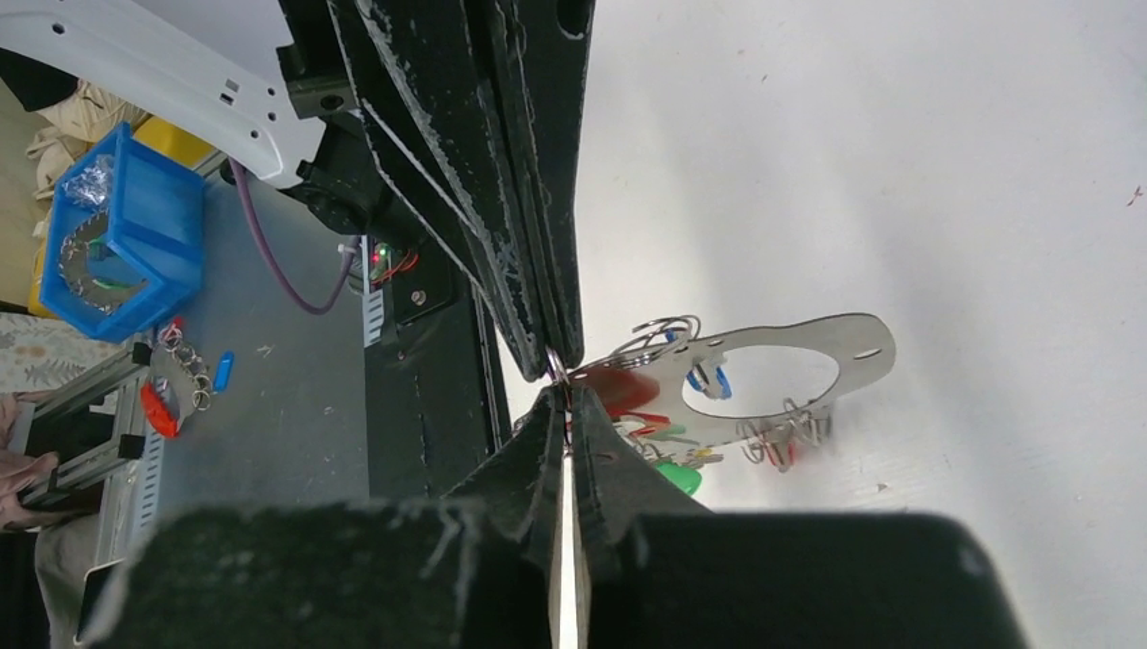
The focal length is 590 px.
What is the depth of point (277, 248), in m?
0.696
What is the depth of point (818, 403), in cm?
34.8
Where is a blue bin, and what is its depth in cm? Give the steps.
Position in the image: (153, 237)
Edge pixels: (113, 341), (141, 144)
Apparent size = √((141 - 113)² + (341 - 144)²) = 199 px
Real size ≈ 26.0 cm
Depth = focal length · real size / apparent size = 590 · 26.0 / 199 = 77.1 cm
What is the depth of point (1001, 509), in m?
0.299
